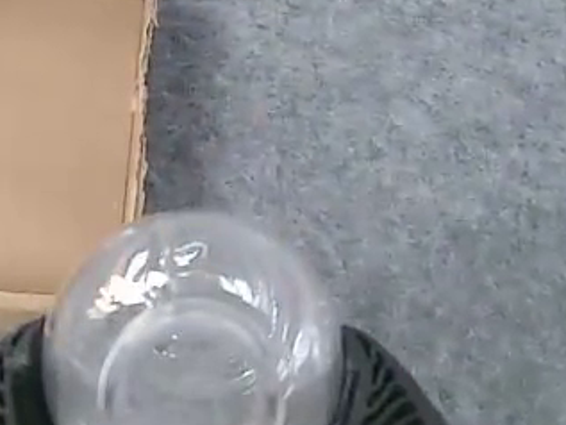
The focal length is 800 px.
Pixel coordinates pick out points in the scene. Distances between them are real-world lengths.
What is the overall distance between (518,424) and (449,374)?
31mm

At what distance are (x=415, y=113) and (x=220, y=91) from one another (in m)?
0.09

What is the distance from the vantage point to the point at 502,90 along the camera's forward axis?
37.4 cm

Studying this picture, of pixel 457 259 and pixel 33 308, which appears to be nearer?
pixel 33 308

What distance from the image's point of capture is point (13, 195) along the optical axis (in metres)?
0.31

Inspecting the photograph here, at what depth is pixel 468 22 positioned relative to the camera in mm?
389

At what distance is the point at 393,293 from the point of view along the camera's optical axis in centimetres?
31.8

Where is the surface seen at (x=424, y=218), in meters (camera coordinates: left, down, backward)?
(-0.058, 0.003, -0.337)

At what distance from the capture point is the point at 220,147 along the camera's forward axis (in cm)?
33.4

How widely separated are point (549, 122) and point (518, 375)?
0.398 feet

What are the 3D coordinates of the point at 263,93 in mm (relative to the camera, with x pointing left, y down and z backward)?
(9, -52, -351)

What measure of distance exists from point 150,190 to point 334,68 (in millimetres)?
106

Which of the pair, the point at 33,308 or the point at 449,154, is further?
the point at 449,154

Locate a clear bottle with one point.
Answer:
(184,391)

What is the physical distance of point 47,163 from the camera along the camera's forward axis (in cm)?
31.6

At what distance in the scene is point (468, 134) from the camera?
1.183 ft

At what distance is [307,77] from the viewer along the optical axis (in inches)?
14.19

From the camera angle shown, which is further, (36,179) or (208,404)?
(36,179)
